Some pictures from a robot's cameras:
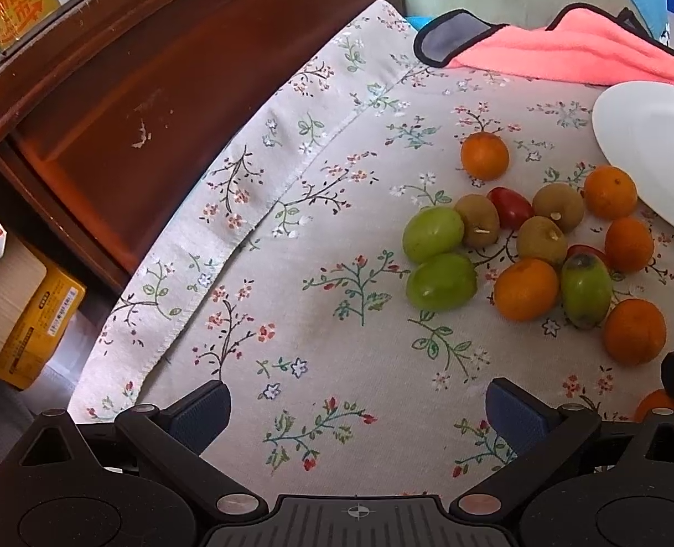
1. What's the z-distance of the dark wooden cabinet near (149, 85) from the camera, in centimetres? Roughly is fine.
22 centimetres or so.
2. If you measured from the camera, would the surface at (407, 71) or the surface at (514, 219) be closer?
The surface at (514, 219), I think.
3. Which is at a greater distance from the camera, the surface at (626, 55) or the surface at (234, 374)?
That would be the surface at (626, 55).
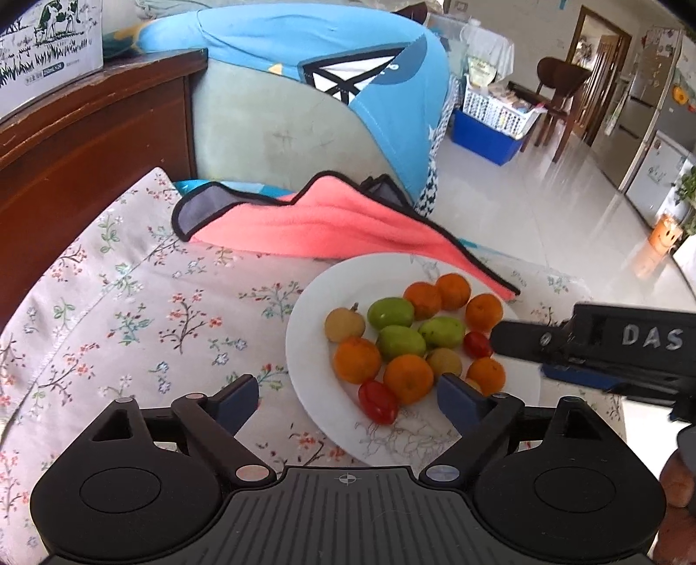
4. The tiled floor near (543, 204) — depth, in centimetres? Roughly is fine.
It's 131 centimetres away.
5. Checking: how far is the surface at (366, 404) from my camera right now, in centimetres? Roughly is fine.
The camera is 20 centimetres from the surface at (366, 404).
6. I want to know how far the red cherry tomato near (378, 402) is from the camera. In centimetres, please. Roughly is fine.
Close to 19 centimetres.
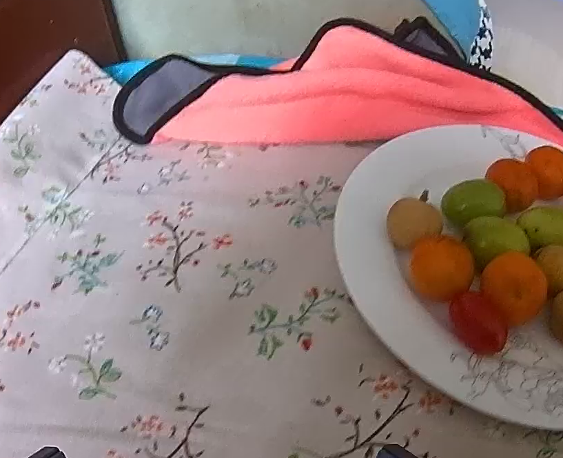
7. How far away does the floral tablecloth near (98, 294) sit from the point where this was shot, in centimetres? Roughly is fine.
Estimated at 25 centimetres.
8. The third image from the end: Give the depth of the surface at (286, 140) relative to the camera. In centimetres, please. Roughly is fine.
About 29 centimetres from the camera.
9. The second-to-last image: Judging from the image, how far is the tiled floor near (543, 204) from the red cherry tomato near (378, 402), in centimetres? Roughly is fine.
Somewhere around 153 centimetres.
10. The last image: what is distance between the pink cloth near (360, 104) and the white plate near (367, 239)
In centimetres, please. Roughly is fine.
roughly 11 centimetres
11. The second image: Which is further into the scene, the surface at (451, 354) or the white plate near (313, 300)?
That's the white plate near (313, 300).
